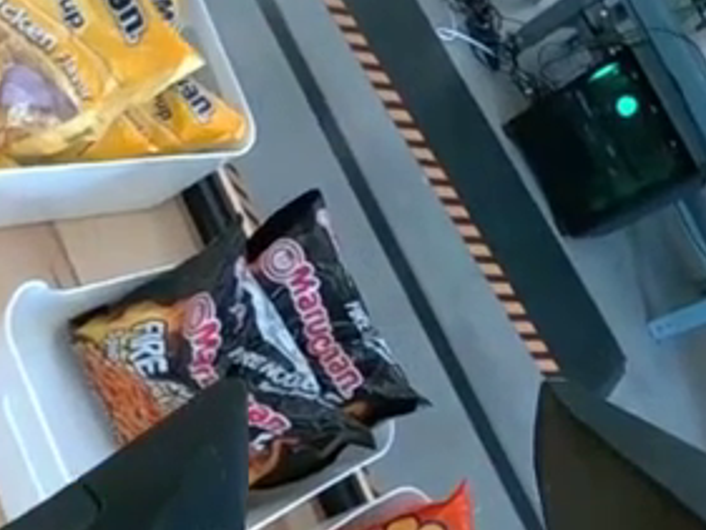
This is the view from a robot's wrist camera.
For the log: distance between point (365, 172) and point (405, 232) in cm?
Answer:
19
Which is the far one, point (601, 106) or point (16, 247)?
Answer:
point (601, 106)
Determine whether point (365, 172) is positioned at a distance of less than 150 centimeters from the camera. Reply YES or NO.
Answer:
NO
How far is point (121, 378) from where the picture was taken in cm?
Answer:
39
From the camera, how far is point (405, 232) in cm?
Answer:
212
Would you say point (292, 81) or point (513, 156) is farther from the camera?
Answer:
point (513, 156)
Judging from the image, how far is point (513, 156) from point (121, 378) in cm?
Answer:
242
